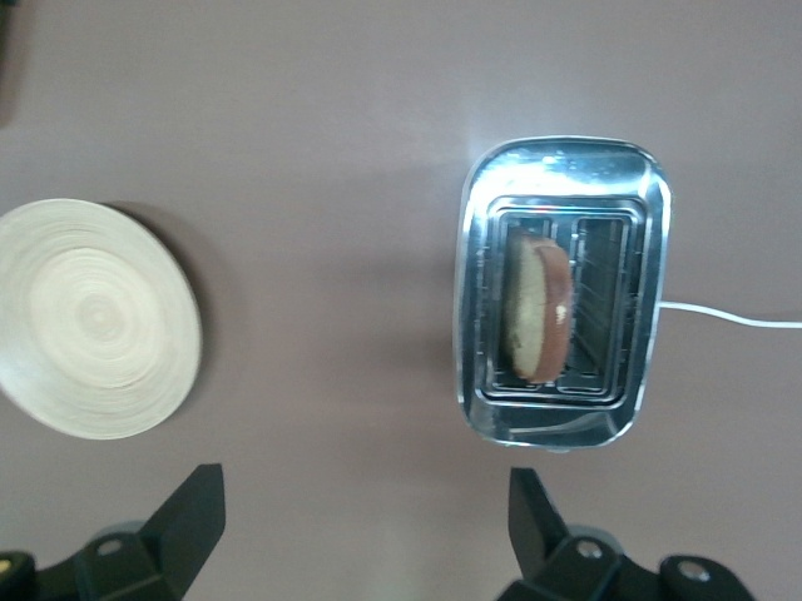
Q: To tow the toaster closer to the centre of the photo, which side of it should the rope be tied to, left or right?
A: left
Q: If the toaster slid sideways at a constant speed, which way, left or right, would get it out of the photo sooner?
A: right
